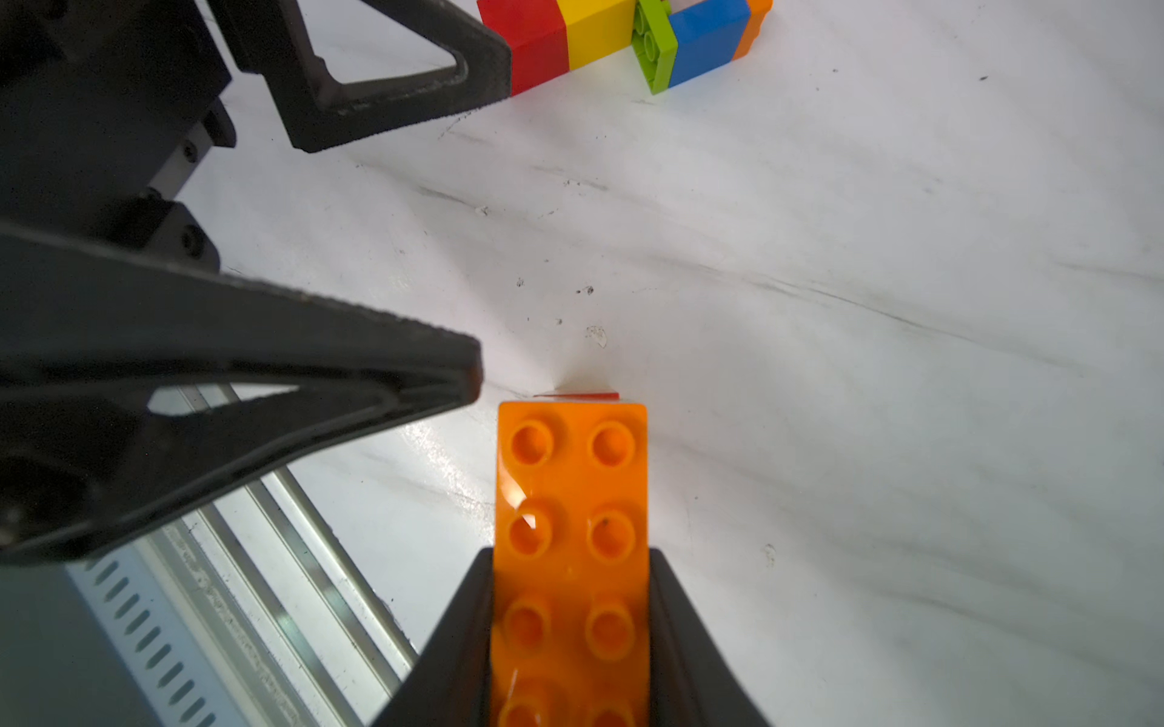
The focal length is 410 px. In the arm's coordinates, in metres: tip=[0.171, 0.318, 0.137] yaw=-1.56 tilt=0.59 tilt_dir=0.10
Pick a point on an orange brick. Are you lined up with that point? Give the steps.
Orange brick: pixel (570, 480)
Where the gripper would land: (571, 580)
Gap right in the picture ≈ 0.000 m
Gap up in the picture ≈ 0.025 m
Picture right, in the arm's axes = (cos(yaw), sin(yaw)) = (cos(-1.56), sin(-1.56)) = (0.011, -1.000)
Picture up, in the arm's axes = (-sin(yaw), cos(yaw)) = (1.000, 0.011)
Move = gap right × picture right + gap up × picture up = 0.000 × (0.011, -1.000) + 0.025 × (1.000, 0.011) = (0.025, 0.000) m
New position = tip + move = (0.171, 0.318) + (0.025, 0.000) = (0.196, 0.318) m
Length of the move = √(0.025² + 0.000²) = 0.025 m
Lined up (within 0.02 m)? 0.025 ≥ 0.02, so no
